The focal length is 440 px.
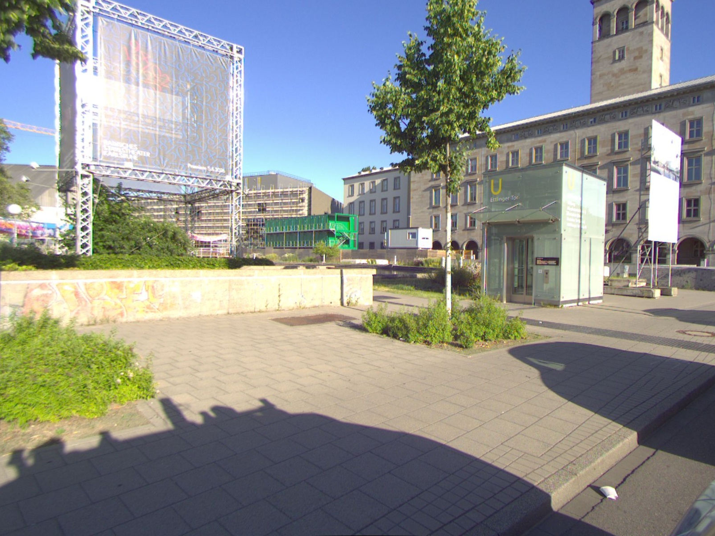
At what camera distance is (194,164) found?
1551 centimetres

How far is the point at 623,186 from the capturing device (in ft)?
170

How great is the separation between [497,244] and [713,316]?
6.03 meters

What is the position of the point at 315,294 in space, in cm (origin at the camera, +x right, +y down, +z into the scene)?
(-103, 63, 1097)

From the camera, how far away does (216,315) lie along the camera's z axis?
9.03 metres

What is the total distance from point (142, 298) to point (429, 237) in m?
57.4

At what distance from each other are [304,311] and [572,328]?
5657 mm

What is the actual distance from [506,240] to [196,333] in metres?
10.7

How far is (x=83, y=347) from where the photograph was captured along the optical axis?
5.99m

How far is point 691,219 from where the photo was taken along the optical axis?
154ft

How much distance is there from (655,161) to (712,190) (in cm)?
3799

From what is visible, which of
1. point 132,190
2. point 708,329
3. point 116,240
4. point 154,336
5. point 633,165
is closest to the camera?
point 154,336

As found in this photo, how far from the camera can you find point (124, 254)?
16.2 metres

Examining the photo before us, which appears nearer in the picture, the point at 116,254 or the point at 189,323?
the point at 189,323

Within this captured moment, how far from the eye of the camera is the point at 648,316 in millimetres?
11051

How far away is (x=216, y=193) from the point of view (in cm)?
1779

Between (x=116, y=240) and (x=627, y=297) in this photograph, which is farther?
(x=627, y=297)

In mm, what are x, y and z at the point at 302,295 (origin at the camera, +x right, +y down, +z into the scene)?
(-1322, 644, 10738)

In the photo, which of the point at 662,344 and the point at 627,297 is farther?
the point at 627,297

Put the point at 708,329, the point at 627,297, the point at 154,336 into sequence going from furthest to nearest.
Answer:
the point at 627,297 → the point at 708,329 → the point at 154,336

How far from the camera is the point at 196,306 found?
9.08m

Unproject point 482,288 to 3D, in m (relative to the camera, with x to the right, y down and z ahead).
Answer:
(4.30, 0.67, 15.06)

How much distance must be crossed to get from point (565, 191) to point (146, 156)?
43.3ft
